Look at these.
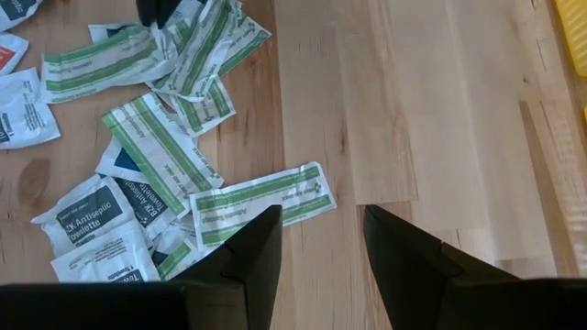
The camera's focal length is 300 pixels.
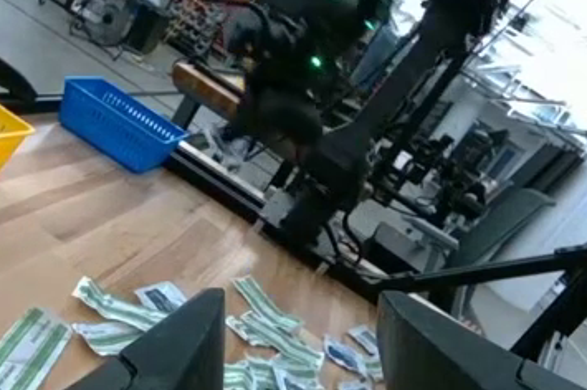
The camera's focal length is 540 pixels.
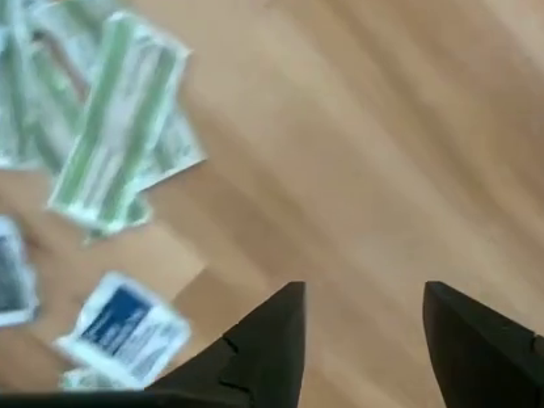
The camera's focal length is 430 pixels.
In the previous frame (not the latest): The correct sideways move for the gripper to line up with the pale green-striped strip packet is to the left.
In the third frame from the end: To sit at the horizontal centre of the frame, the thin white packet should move right.
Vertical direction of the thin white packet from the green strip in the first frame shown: up
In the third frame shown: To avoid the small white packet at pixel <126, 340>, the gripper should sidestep right.
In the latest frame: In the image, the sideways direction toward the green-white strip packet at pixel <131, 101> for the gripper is left.
